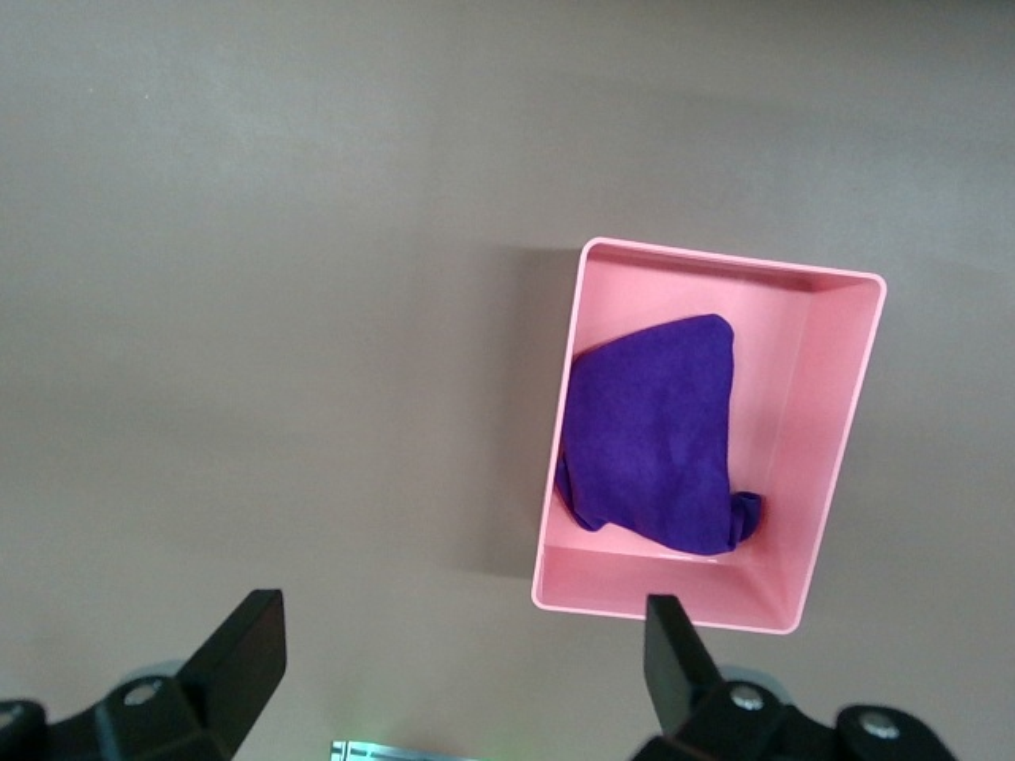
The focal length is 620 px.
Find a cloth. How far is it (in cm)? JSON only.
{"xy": [654, 436], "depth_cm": 57.7}
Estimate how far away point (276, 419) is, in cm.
60.1
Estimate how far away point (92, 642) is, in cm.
66.1
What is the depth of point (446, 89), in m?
0.533
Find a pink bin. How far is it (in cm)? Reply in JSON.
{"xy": [833, 428], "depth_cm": 51.7}
